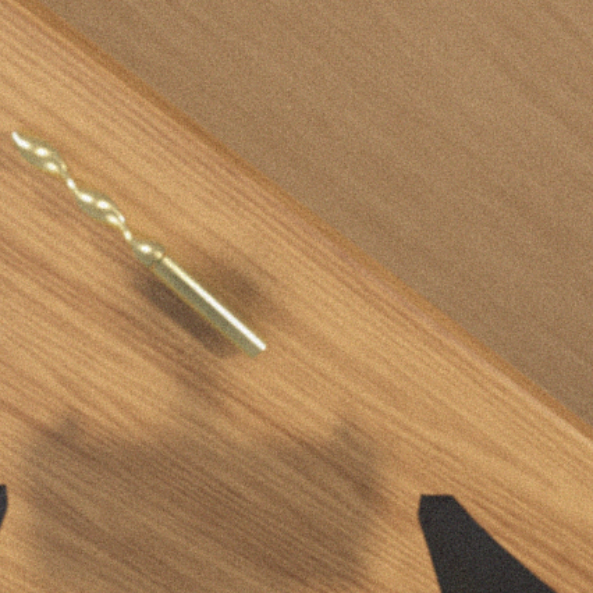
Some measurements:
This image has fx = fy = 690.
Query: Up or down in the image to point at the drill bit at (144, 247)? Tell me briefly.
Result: Head up to aim at the drill bit at (144, 247).
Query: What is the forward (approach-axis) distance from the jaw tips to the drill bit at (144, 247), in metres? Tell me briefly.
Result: Estimated 0.084 meters.
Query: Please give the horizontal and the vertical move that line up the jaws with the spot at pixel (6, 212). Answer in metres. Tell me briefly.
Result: Slide 0.064 meters to the left and 0.035 meters up.
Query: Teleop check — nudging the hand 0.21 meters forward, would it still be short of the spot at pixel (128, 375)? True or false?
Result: false
